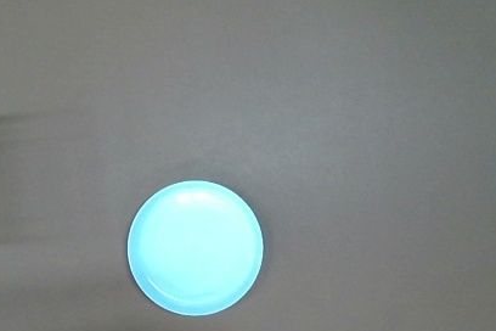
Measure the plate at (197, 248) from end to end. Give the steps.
Physical span ≈ 18.8 cm
Opposite edges: (127, 248), (263, 248)
Span in pixels = 263 - 127 = 136 px
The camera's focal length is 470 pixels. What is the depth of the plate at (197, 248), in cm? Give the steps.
Depth = focal length · physical span / span in pixels = 470 · 18.8 / 136 = 65.0 cm
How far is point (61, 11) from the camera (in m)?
0.63
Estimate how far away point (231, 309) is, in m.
0.67
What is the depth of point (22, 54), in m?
0.63
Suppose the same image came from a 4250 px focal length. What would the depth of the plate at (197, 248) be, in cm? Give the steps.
Depth = focal length · physical span / span in pixels = 4250 · 18.8 / 136 = 587.5 cm
